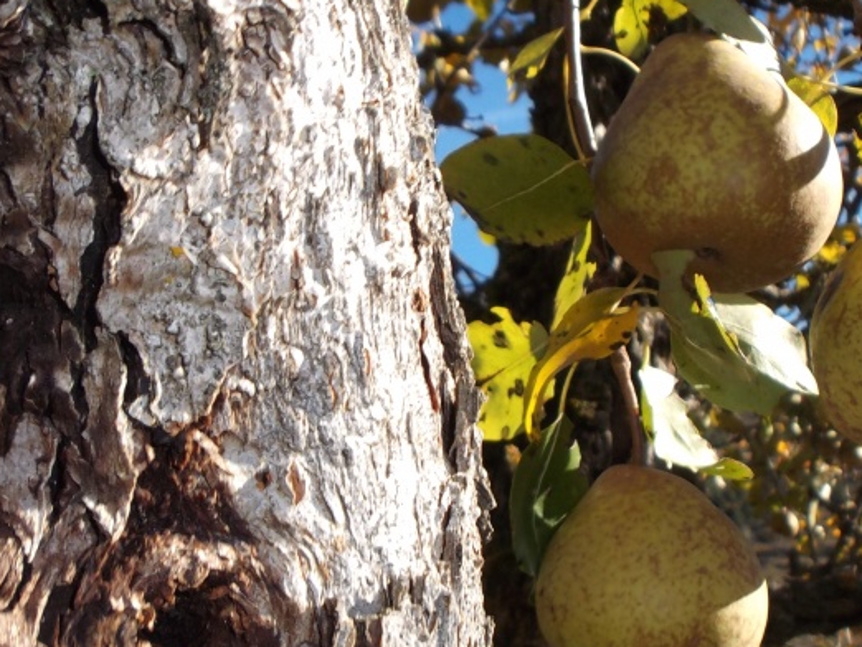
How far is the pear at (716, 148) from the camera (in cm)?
29.9
